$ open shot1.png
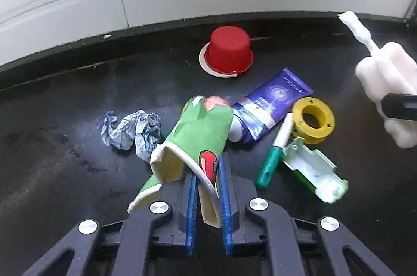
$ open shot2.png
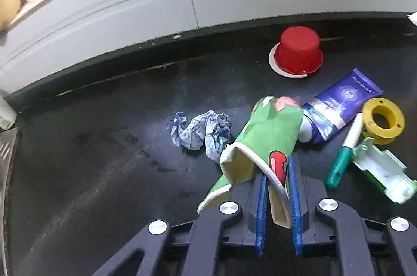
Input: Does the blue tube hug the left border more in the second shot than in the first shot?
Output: no
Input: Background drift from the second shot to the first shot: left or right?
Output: left
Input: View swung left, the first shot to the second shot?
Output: yes
